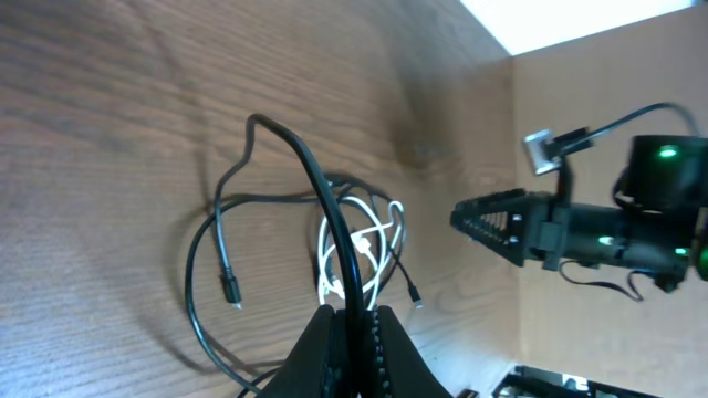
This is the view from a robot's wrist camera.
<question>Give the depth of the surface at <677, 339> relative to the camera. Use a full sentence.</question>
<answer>The surface at <677, 339> sits 29.7 in from the camera.</answer>
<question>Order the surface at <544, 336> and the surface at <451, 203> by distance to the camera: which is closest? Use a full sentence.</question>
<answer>Comparing how far the surface at <544, 336> and the surface at <451, 203> are from the camera, the nearer is the surface at <451, 203>.</answer>
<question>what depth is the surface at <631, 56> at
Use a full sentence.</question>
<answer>The estimated depth of the surface at <631, 56> from the camera is 31.2 in.</answer>
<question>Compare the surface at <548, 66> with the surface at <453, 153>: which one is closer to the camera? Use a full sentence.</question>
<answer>The surface at <548, 66> and the surface at <453, 153> differ in depth, and the closer of them is the surface at <453, 153>.</answer>
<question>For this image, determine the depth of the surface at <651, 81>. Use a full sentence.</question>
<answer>Measured from the camera, the surface at <651, 81> is 30.4 in away.</answer>
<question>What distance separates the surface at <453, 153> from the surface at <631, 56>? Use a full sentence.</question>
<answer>The surface at <453, 153> and the surface at <631, 56> are 20.4 in apart.</answer>
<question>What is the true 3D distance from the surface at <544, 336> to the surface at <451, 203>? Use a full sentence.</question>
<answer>The Euclidean distance from the surface at <544, 336> to the surface at <451, 203> measures 21.4 in.</answer>
